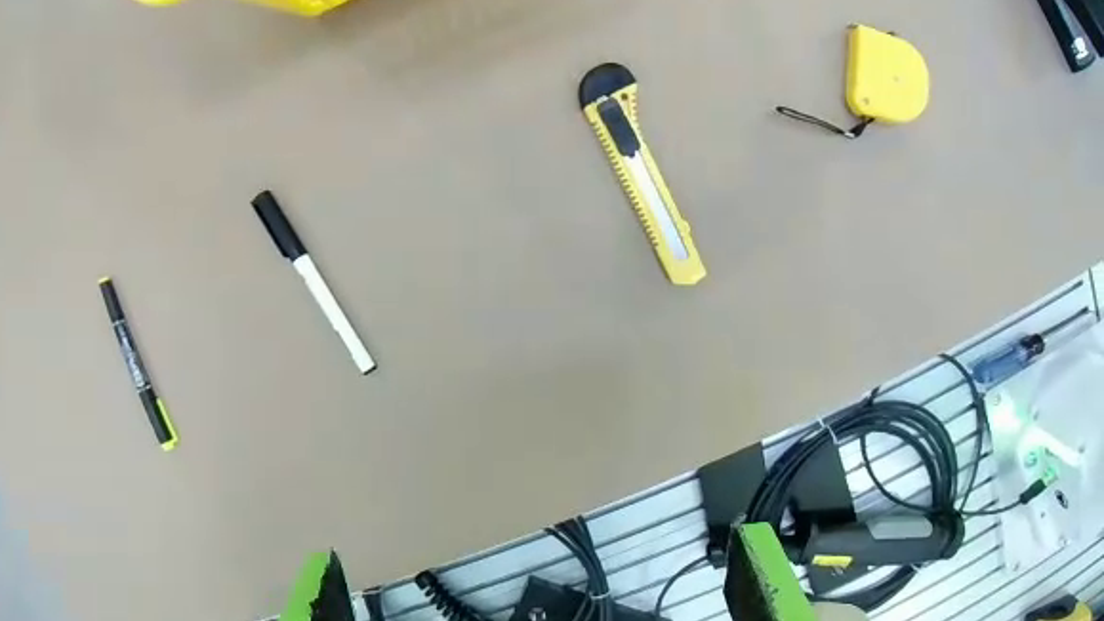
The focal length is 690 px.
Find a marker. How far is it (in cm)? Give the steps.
Pixel: (267, 206)
Edges: (258, 194), (368, 372)
Span in the image = sqrt((368 - 258)^2 + (372 - 194)^2) = 209 px
Real span ≈ 13.8 cm
Depth = focal length * real span / span in the image = 690 * 13.8 / 209 = 45.6 cm
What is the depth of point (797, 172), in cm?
40.4
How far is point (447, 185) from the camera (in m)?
0.42
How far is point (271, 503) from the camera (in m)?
0.47
